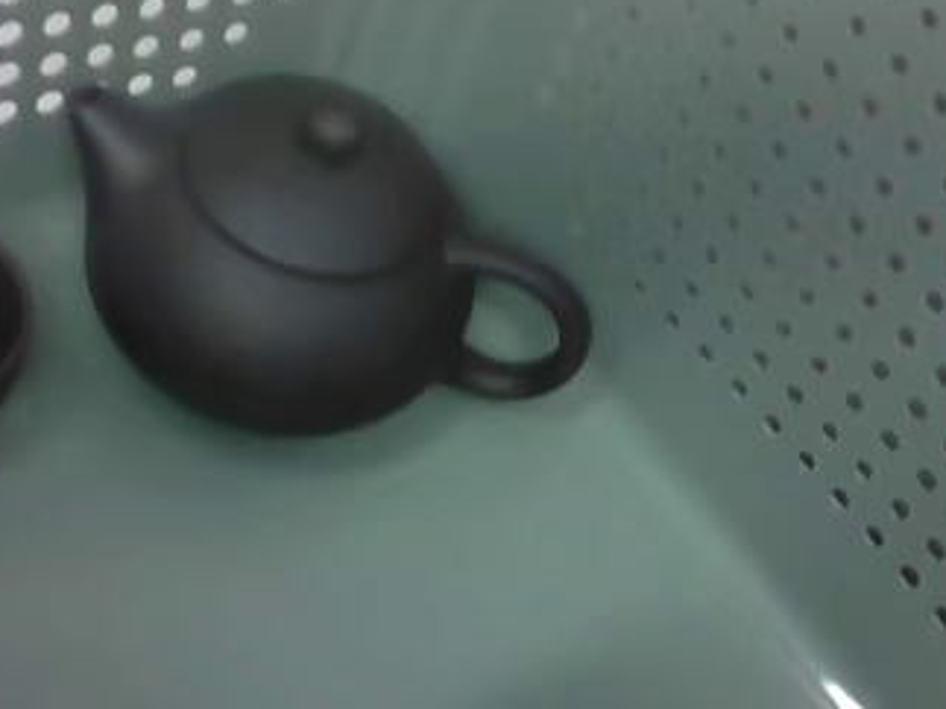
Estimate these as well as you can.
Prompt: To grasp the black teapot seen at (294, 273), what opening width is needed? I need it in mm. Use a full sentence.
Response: A grasp on the black teapot seen at (294, 273) requires a jaw opening of about 82 mm.

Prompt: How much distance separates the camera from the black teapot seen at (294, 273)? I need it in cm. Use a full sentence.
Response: Relative to the camera, the black teapot seen at (294, 273) sits at a depth of 32 cm.

